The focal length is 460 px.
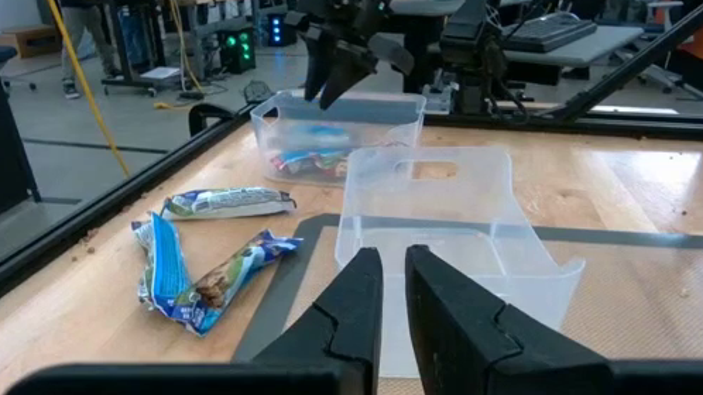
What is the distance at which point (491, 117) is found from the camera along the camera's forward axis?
0.711 meters

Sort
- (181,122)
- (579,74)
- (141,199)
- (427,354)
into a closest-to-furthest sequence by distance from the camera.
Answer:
(427,354) → (141,199) → (579,74) → (181,122)

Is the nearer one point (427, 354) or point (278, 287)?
point (427, 354)

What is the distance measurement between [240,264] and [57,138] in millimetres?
3529

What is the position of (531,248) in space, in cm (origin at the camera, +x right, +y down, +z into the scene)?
(13.0, 3.7, 33.3)

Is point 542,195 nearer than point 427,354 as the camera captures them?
No

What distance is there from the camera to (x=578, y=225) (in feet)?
1.490

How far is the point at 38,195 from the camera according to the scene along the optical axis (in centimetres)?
240.4

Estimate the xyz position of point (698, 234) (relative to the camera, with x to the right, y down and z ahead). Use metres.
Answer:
(0.328, 0.035, 0.433)

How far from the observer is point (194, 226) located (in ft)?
1.497

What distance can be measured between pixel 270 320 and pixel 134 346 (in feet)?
0.304

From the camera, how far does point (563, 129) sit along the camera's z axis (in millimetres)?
696

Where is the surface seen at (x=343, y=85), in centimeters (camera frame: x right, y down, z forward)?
(-0.9, -13.4, 54.2)

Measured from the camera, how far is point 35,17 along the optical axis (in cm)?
508.5

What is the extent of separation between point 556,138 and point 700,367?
0.703 meters

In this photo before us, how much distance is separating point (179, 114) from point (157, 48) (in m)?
1.306

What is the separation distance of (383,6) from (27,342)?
1.523 feet

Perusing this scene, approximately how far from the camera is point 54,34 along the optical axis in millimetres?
5223

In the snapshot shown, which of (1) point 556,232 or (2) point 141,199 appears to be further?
(2) point 141,199

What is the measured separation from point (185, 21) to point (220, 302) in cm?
488.8

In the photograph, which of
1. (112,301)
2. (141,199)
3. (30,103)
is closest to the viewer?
(112,301)

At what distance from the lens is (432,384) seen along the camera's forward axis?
8.6 centimetres

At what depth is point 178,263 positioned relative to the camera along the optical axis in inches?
14.37
